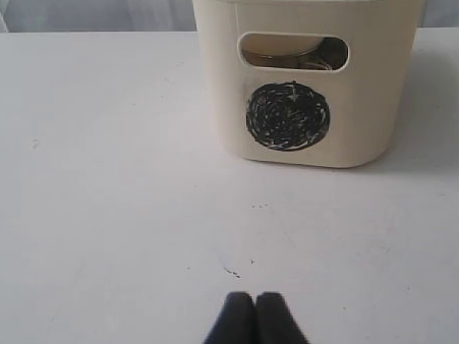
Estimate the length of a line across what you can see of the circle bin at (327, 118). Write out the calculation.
Physical size ≈ 15.1 cm
Edges: (206, 70), (406, 70)
Size in the image = 406 - 206 = 200 px
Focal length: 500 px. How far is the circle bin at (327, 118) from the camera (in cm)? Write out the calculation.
Depth = focal length * physical size / size in the image = 500 * 15.1 / 200 = 37.8 cm
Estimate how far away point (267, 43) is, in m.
0.373
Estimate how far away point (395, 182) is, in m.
0.405
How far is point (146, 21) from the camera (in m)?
0.760
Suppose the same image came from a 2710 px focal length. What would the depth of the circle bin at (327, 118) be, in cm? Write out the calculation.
Depth = focal length * physical size / size in the image = 2710 * 15.1 / 200 = 204.6 cm
